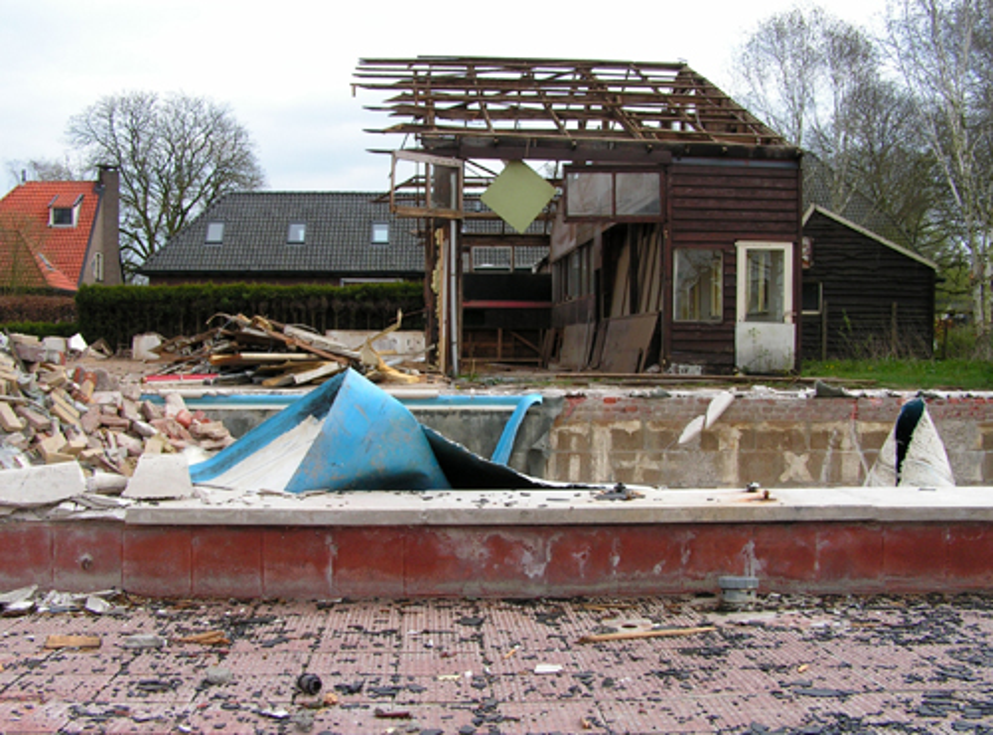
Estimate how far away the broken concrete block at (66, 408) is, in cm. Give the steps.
Endpoints: (49, 396), (80, 425)
Real size ≈ 34.1 cm
Apparent size = √((80 - 49)² + (425 - 396)²) = 42 px
Focal length ≈ 810 px
Depth = focal length × real size / apparent size = 810 × 34.1 / 42 = 657.6 cm
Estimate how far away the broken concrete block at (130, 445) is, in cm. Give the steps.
Endpoints: (114, 437), (143, 448)
Real size ≈ 25.1 cm
Apparent size = √((143 - 114)² + (448 - 437)²) = 31 px
Depth = focal length × real size / apparent size = 810 × 25.1 / 31 = 655.8 cm
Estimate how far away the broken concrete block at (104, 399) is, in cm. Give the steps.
Endpoints: (90, 397), (122, 398)
Real size ≈ 28.8 cm
Apparent size = √((122 - 90)² + (398 - 397)²) = 32 px
Depth = focal length × real size / apparent size = 810 × 28.8 / 32 = 729.0 cm
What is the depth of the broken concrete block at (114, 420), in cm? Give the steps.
Endpoints: (99, 419), (130, 423)
Real size ≈ 27.4 cm
Apparent size = √((130 - 99)² + (423 - 419)²) = 31 px
Depth = focal length × real size / apparent size = 810 × 27.4 / 31 = 715.9 cm
